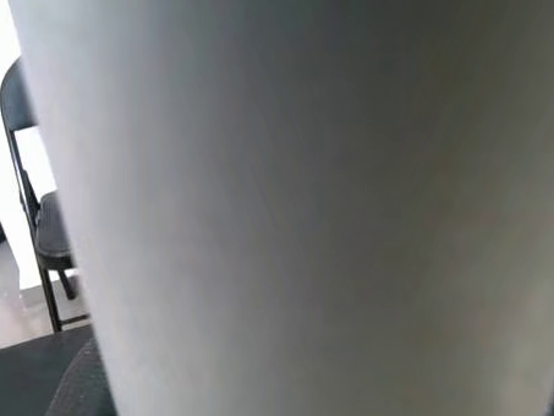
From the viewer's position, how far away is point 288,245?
49 millimetres

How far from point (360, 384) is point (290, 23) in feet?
0.128

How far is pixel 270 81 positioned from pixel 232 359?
3.1cm

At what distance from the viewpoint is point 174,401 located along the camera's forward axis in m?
0.061

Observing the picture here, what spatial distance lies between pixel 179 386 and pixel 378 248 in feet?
0.099

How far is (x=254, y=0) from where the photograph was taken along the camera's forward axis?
0.136 ft

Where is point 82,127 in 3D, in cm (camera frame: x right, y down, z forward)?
(-2.1, -0.9, 5.1)

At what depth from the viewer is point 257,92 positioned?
4.4 cm

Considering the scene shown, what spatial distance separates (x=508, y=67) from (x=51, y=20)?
0.043 meters

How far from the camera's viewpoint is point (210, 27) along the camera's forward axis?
1.69 inches

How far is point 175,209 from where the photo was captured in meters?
0.050

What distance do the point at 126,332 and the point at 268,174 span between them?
0.097 ft

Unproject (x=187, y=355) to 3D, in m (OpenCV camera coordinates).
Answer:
(-0.011, 0.017, 0.057)

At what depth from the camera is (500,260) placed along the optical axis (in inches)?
2.02

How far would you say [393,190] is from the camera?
4.7cm

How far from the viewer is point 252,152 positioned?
0.151ft

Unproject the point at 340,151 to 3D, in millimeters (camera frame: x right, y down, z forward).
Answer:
(6, -5, 45)
